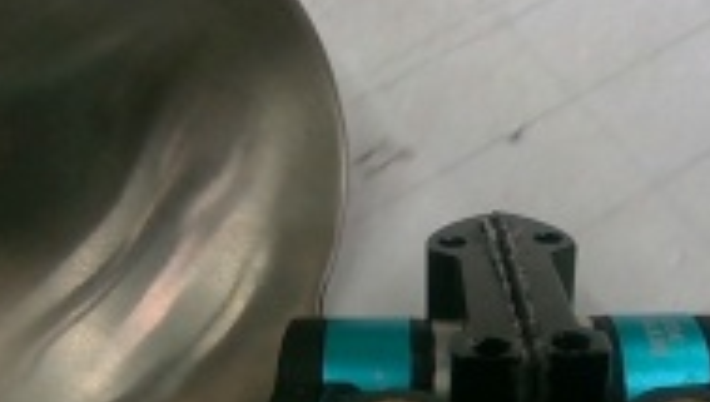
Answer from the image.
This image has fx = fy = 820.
[request] Which is at less depth: pixel (283, 204) or pixel (527, 118)? Tell me briefly.
[reply] Looks like pixel (283, 204).
[request] Which is at less depth: pixel (640, 370) or pixel (227, 99)? Tell me briefly.
[reply] Looks like pixel (640, 370).
[request] Which is at less depth: pixel (655, 174) or pixel (80, 1)? Tell me briefly.
[reply] Looks like pixel (80, 1).
[request] Let me know the depth of pixel (610, 152). Use centimeters. Tell me briefly.
[reply] The depth is 12.2cm.
